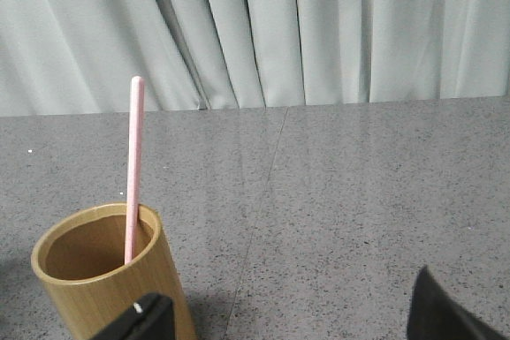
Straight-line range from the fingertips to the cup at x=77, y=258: 24.9cm.
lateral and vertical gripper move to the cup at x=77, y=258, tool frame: Left 15.0cm, down 7.8cm.
